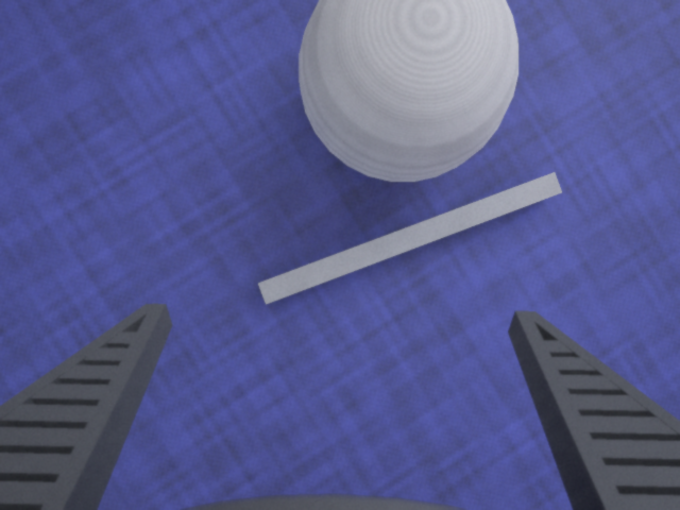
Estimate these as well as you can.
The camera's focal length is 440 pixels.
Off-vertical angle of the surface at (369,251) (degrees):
90
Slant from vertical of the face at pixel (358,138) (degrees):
27
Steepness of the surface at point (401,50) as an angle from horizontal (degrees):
21
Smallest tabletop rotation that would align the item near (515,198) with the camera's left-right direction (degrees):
21
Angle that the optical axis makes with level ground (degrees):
87
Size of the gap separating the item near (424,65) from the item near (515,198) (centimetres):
1.8
